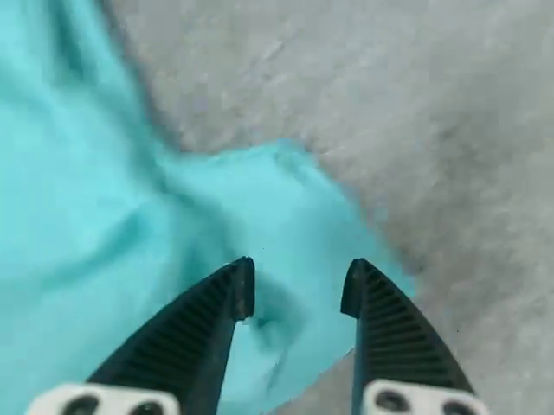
Camera-to-point at (51, 327) range in mm? 182 mm
How far are the point at (409, 402) and the point at (418, 237) from each other in mm? 142 mm
is the camera less than 310 mm away from the point at (418, 237)
Reply YES or NO. YES
In three-dimensional space, how far apart are the point at (247, 214) and the point at (249, 328) in mm? 61 mm
what depth is the point at (249, 328) at
I need it in mm. 201 mm
